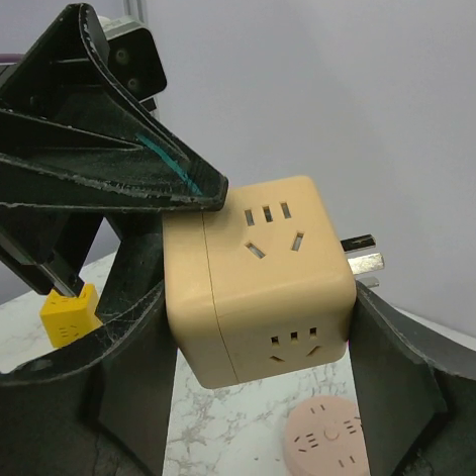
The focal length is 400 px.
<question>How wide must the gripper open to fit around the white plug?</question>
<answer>56 mm.</answer>
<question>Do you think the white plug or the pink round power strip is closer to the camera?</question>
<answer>The white plug.</answer>
